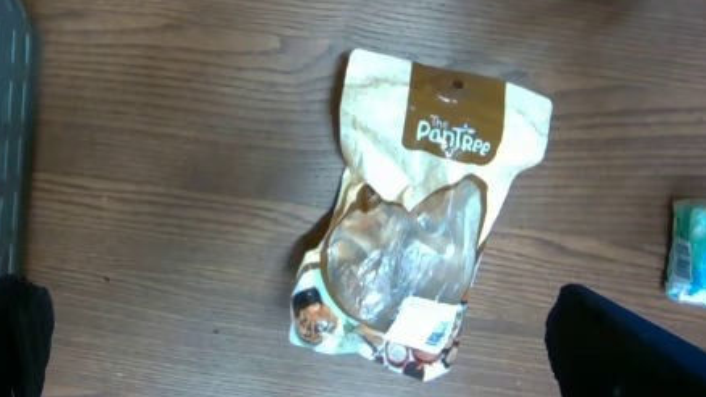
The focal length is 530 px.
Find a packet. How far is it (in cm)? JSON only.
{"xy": [442, 128], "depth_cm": 35.3}
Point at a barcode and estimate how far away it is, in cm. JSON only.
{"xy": [682, 249], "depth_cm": 38.2}
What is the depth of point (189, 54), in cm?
39.3
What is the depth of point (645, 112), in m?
0.398
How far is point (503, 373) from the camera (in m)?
0.402
